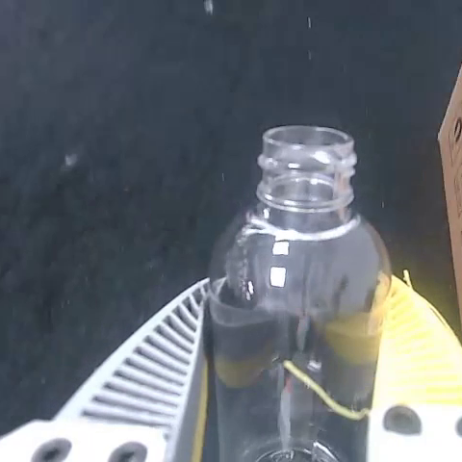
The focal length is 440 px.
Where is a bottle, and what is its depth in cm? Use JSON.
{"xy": [299, 279], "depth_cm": 9.8}
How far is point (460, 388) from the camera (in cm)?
8.7
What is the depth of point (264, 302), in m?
0.099
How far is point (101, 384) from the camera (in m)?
0.086
